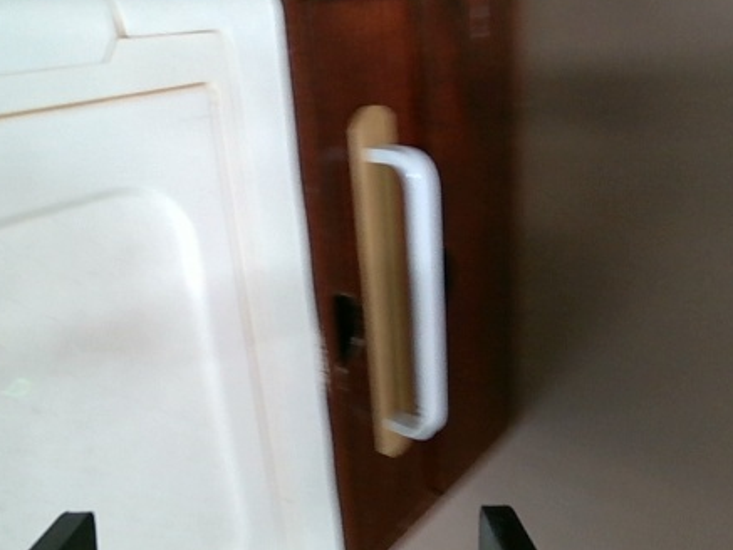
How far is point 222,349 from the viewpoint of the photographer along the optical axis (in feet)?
0.932

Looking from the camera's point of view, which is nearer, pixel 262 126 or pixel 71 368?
pixel 71 368

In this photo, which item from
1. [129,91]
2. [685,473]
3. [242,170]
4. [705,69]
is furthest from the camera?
[685,473]

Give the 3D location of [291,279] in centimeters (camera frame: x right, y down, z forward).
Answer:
(-3.6, 0.2, 30.7)

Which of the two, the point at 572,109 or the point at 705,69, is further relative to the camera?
the point at 572,109

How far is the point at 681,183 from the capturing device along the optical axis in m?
0.390

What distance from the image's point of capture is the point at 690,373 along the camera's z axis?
0.426m

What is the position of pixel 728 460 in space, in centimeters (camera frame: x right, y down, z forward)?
(23.3, 12.0, 42.9)

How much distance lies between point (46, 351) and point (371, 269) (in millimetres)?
170

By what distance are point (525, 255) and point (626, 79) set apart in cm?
13.8

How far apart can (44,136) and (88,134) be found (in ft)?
0.050

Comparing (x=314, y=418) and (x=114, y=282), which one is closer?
(x=114, y=282)

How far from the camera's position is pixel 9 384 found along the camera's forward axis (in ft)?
0.702

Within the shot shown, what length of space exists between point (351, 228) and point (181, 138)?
110 mm

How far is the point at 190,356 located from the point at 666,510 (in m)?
0.375

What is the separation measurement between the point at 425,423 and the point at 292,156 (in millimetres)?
171

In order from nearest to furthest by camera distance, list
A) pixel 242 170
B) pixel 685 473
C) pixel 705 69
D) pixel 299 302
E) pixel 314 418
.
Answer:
1. pixel 242 170
2. pixel 299 302
3. pixel 314 418
4. pixel 705 69
5. pixel 685 473

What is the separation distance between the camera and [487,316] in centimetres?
45.5

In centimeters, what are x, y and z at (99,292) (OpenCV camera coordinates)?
(-9.8, 0.7, 23.4)

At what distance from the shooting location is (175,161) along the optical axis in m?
0.247

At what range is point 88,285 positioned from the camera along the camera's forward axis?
0.753ft

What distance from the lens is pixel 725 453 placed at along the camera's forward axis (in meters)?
0.429

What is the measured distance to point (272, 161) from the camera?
28.5 cm
